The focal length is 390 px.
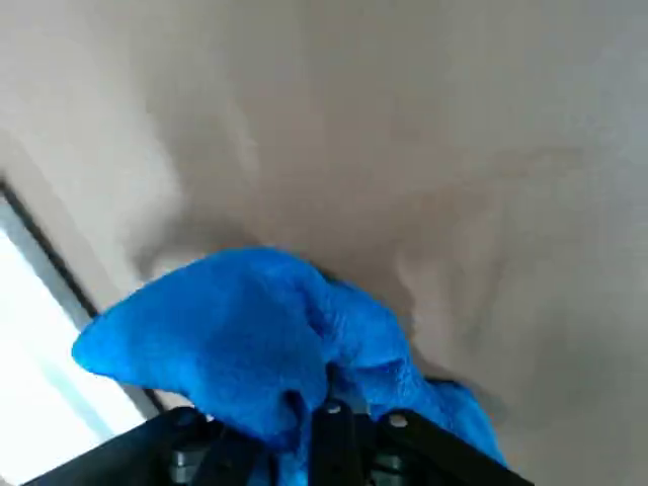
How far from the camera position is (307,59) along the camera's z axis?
0.420ft

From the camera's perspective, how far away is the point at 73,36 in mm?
126

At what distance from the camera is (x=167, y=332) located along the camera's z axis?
106 mm

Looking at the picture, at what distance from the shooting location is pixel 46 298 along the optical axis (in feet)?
0.57

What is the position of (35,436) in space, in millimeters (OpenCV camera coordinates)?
(-167, 109, 225)

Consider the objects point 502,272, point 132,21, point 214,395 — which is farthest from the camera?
point 502,272

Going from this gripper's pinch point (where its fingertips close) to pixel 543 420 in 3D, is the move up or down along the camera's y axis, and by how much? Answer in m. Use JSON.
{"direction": "down", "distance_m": 0.046}

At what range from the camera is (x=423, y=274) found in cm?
17.0

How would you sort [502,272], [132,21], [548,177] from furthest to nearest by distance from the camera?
[502,272]
[548,177]
[132,21]

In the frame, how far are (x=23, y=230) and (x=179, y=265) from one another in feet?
0.20

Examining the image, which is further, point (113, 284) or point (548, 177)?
point (113, 284)

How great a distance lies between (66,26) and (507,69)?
0.470 ft

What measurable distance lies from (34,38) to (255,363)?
126 mm

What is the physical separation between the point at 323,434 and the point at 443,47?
120 millimetres

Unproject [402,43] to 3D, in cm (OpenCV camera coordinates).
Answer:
(2.5, -6.6, 12.5)

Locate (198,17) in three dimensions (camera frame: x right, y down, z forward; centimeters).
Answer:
(-4.0, -7.3, 12.3)

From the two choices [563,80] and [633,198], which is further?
[633,198]

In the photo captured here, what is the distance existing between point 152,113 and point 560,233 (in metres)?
0.16

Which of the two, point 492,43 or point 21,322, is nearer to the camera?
point 492,43

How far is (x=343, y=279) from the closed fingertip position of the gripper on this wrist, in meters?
0.04

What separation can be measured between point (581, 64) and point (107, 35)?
15.4cm

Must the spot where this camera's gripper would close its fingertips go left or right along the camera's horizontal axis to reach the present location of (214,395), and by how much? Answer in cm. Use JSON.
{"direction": "left", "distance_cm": 2.0}

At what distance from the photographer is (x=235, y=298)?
0.12 m

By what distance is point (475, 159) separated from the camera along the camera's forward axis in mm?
144

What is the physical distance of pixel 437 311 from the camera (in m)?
0.18

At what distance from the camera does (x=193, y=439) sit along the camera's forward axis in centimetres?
10.0

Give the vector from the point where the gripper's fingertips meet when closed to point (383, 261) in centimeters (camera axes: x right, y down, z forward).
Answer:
(3.3, -4.5, 1.1)
